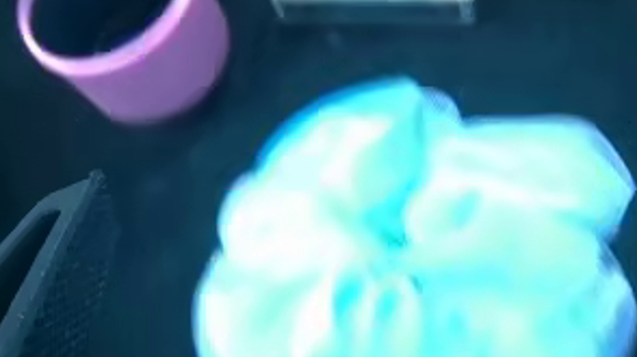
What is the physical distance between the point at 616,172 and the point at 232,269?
0.115 m

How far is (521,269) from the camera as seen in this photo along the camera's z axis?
186mm

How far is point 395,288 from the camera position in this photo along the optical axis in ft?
0.607

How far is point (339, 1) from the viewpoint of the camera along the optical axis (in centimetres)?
33.7

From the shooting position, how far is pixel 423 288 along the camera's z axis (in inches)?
7.37

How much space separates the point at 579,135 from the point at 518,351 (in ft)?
0.222

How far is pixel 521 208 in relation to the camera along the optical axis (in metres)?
0.193

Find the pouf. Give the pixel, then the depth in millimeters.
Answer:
[417, 312], 181 millimeters

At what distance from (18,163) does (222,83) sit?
11.5cm

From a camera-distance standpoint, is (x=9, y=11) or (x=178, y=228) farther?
(x=9, y=11)

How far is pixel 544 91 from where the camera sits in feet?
1.010

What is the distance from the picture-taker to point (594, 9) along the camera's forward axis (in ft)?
1.043

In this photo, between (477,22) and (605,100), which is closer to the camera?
(605,100)

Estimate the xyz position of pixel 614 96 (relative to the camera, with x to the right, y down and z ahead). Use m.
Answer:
(0.124, -0.034, 0.298)

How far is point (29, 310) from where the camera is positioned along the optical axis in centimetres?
9.2

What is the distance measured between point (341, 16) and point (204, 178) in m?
0.102

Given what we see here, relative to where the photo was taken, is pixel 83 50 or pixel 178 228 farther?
pixel 83 50

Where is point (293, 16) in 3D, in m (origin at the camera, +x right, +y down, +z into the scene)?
(-0.012, -0.079, 0.354)
